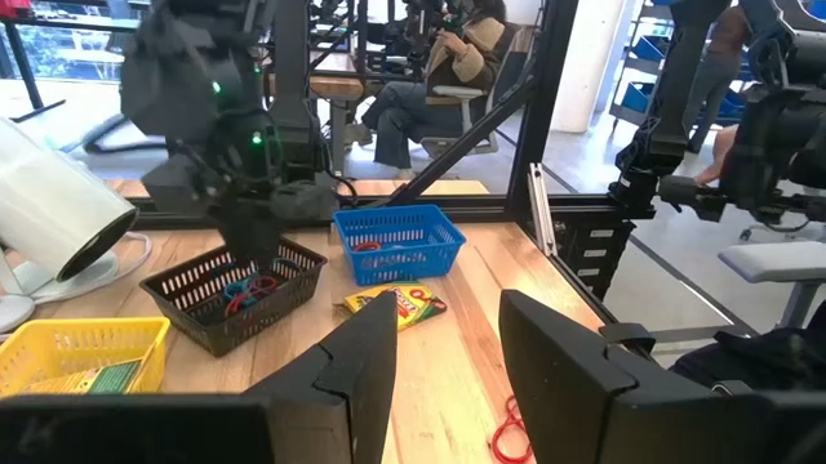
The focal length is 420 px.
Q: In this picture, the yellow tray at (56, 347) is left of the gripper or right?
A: Left.
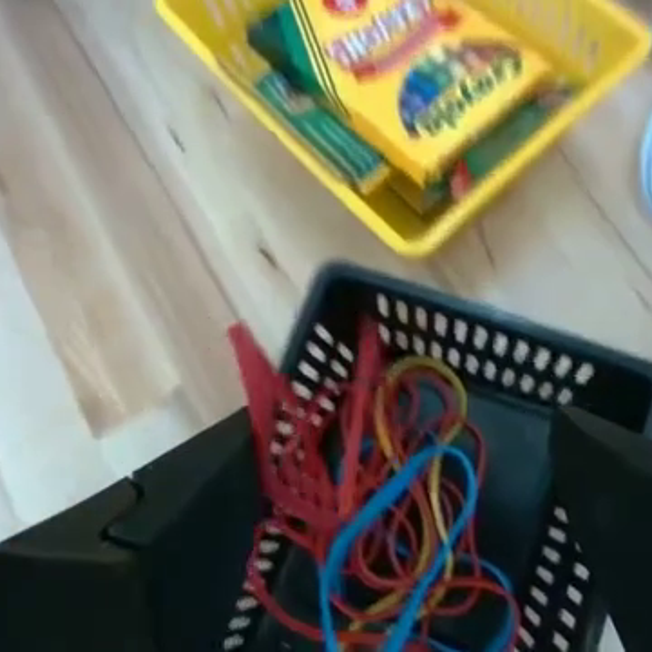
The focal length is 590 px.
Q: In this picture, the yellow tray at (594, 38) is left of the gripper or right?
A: Right.
